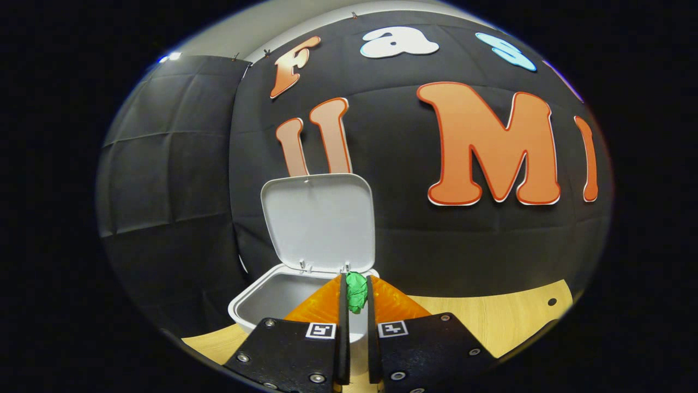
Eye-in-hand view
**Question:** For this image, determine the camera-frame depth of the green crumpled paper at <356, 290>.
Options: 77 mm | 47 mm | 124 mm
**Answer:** 124 mm

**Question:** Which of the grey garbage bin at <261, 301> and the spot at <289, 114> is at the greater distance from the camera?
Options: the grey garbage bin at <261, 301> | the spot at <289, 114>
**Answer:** the spot at <289, 114>

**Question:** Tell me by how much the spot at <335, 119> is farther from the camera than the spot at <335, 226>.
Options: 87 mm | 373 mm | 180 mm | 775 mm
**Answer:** 87 mm

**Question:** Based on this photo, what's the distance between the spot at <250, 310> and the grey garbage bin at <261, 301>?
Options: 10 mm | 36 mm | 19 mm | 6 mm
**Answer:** 36 mm

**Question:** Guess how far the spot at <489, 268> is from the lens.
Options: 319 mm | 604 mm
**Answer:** 319 mm

